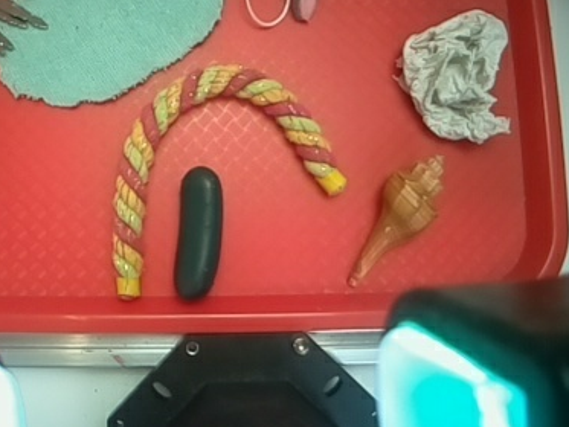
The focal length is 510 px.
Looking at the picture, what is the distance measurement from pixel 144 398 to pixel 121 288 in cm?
6.3

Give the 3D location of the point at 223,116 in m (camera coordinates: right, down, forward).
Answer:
(-0.036, -0.059, 0.303)

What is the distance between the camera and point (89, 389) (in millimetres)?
292

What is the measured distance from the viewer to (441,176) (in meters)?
0.326

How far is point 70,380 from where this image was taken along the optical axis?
0.953ft

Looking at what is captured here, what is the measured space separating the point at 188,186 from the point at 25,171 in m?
0.102

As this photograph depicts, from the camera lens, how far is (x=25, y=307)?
0.276 m

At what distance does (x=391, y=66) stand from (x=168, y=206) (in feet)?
0.541

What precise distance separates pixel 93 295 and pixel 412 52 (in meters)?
0.242

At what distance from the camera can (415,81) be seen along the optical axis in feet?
1.033

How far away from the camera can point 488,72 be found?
0.308 metres

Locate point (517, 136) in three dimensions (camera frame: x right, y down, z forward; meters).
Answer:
(0.149, -0.049, 0.339)

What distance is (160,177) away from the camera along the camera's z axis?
0.969 feet

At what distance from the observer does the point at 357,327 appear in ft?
0.978

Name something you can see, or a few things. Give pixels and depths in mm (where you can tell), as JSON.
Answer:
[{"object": "dark capsule", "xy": [197, 229], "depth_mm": 283}, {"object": "brown shell", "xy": [398, 220], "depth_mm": 298}, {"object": "white paper", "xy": [458, 72], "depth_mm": 311}, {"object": "striped curved rope", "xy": [211, 84]}]
